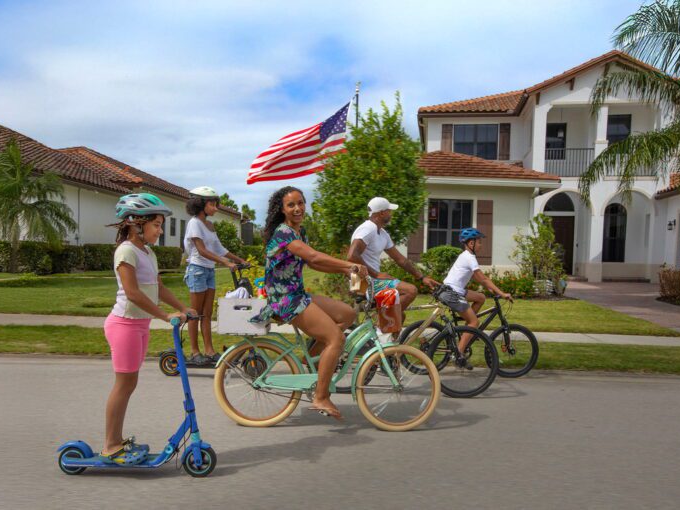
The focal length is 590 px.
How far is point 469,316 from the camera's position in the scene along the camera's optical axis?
656cm

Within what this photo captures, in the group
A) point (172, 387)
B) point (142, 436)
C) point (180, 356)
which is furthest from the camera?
point (172, 387)

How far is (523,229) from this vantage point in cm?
1913

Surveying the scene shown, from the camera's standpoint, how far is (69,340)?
8.56 m

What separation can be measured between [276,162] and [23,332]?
5913 mm

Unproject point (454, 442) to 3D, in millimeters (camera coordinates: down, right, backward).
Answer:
(1468, 896, -4612)

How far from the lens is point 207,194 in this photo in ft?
22.7

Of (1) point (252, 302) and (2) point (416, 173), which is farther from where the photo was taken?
(2) point (416, 173)

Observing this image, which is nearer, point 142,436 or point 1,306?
point 142,436

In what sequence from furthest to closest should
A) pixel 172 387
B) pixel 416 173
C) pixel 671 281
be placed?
pixel 671 281 > pixel 416 173 > pixel 172 387

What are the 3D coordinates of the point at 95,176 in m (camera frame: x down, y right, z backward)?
(-3.93, -12.23, -29.19)

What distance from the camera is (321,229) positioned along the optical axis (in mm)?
11793

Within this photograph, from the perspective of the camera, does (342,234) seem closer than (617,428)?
No

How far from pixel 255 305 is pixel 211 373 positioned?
2529 millimetres

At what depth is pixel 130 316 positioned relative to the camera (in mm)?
3668

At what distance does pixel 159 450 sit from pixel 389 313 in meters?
2.15

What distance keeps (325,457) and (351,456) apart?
0.19 m

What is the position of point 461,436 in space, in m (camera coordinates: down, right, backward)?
(1.47, 0.98, -4.77)

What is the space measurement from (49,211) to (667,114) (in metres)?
18.6

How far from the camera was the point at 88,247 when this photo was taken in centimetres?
2614

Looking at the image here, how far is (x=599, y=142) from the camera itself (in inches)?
945

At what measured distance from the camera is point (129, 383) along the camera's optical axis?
3.71 metres

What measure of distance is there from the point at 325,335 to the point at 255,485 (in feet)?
4.25
